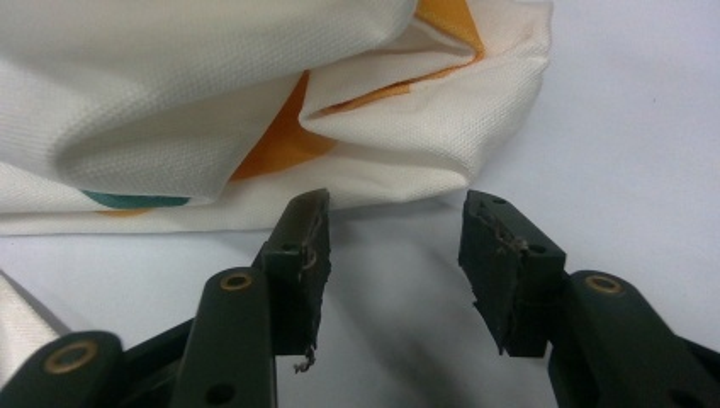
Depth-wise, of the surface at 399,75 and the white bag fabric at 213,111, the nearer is the white bag fabric at 213,111.
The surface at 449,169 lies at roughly 0.103m from the camera.
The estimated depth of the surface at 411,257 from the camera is 0.120m.
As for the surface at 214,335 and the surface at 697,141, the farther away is the surface at 697,141.
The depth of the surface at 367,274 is 0.118m.
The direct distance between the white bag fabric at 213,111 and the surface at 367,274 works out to 0.066m.
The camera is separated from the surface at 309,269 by 0.070m.
